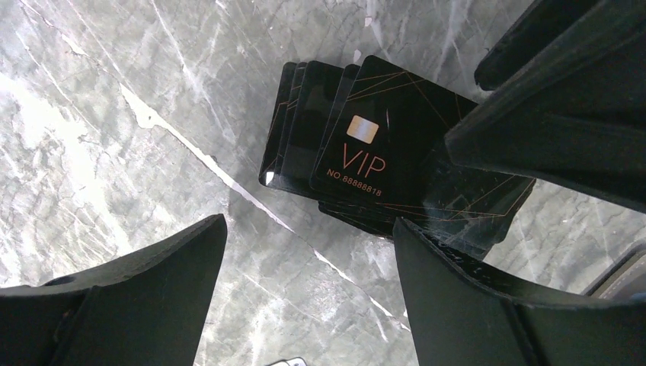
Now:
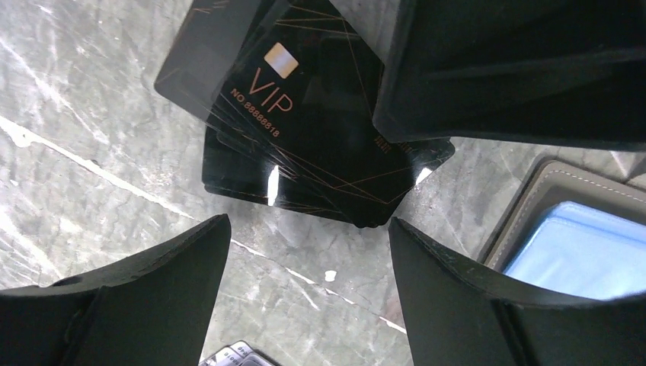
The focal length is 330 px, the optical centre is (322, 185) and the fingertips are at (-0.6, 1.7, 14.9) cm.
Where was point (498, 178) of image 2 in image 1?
[594, 254]
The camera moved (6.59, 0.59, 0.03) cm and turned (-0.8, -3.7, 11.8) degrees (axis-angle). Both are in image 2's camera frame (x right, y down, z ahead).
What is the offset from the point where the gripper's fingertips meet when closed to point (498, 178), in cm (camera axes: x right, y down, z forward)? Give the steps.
Match in image 1: (594, 254)
Lens distortion: small
Corrected for the turn = (594, 254) rotated by (0.8, 3.7, -11.8) degrees = (640, 191)
Parallax in x = 640 - 498 = 142 px
Pixels from centre = 640 - 322 = 318 px
Depth = (focal length * move right - pixels from centre * move ahead) / parallax = (330 * 6.59 - 318 * 0.03) / 142 = (2174.7 - 9.54) / 142 = 2165.16 / 142 = 15.2 cm
Right of the camera = (x - centre x) * depth / focal length = (498 - 322) * 15.2 / 330 = 8.1 cm
Down from the camera = (y - centre y) * depth / focal length = (178 - 185) * 15.2 / 330 = -0.3 cm
From the fingertips = (right, down, depth) - fingertips = (8.1, -0.3, 15.2) - (-0.6, 1.7, 14.9) = (8.7, -2.0, 0.3) cm
Is that point where the fingertips would close? no
